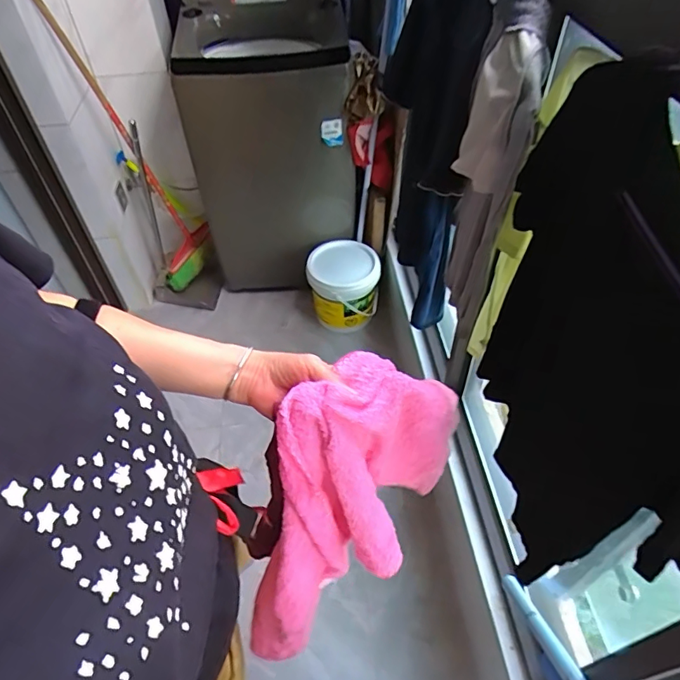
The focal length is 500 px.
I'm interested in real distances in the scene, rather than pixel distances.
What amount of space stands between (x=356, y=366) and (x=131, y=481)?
0.866ft

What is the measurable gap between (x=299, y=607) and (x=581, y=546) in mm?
353

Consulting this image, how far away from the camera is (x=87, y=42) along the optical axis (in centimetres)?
157.4

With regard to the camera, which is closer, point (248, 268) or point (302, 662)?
point (302, 662)

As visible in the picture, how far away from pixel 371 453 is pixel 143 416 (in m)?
0.325

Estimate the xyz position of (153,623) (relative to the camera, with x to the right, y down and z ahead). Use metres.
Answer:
(-0.095, 0.145, 0.255)

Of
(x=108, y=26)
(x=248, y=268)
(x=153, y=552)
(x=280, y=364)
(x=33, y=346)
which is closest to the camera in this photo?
(x=33, y=346)

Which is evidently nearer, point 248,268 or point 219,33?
point 219,33

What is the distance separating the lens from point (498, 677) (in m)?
1.132

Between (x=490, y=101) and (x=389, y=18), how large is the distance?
0.997m

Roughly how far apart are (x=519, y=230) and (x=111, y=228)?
138.1 cm

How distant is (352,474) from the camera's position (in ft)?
1.574

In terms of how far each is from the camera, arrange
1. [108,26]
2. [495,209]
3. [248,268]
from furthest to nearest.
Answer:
[248,268]
[108,26]
[495,209]

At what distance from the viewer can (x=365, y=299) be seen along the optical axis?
5.706 ft

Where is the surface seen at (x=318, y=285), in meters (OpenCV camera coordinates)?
(-0.072, -0.183, 1.680)

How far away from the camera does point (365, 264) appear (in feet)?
5.700

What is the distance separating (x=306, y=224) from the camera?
1871 millimetres

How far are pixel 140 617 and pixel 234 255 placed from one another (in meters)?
1.813

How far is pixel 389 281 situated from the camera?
1.745m

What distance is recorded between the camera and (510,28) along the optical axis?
2.010 feet

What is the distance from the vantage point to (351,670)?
3.858ft

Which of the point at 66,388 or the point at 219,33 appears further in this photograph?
the point at 219,33

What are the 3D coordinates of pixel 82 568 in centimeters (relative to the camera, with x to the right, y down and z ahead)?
(-12.0, 10.6, 23.1)
